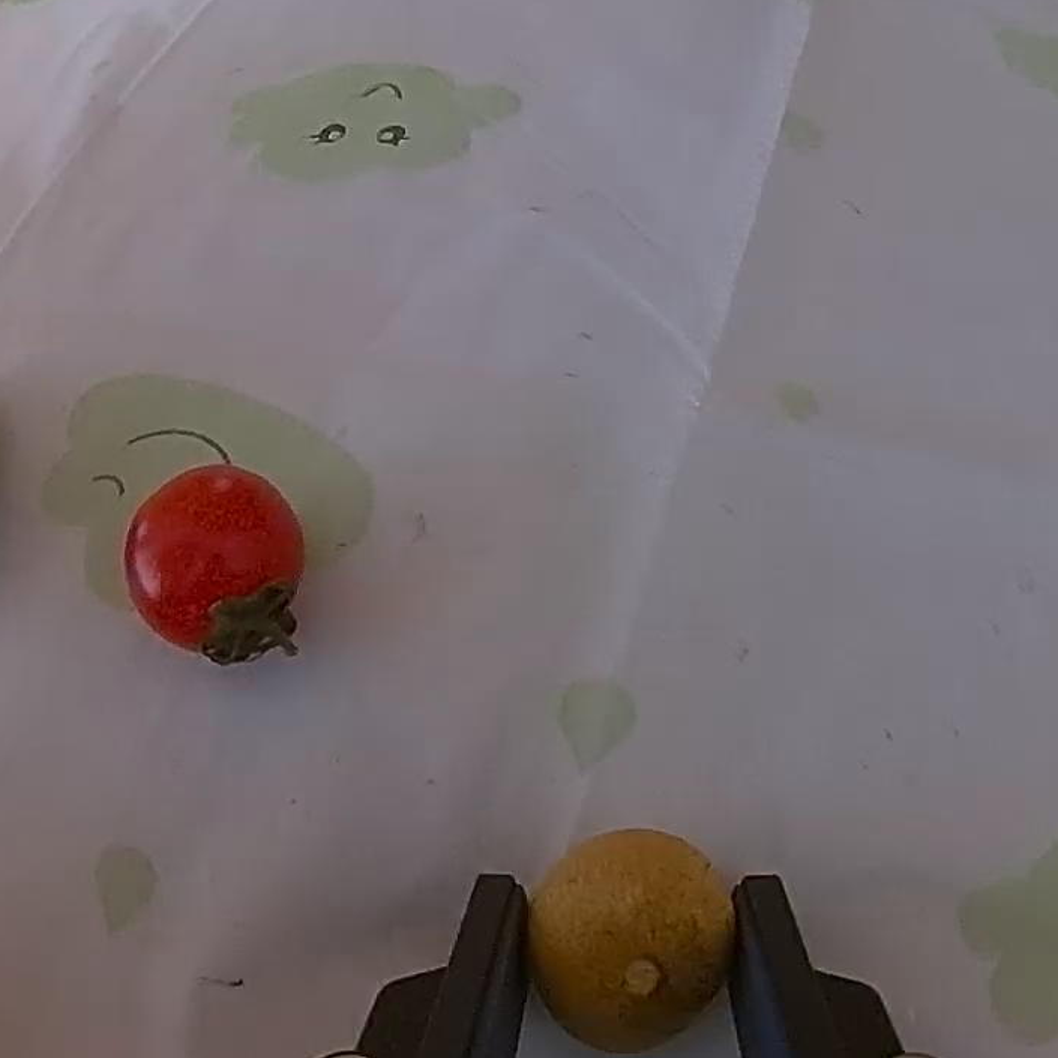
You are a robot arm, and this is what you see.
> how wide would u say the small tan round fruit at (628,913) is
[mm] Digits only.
25
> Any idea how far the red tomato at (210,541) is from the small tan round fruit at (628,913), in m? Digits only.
0.076
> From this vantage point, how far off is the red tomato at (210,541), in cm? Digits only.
12.0
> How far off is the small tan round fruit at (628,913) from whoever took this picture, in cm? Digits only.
10.6
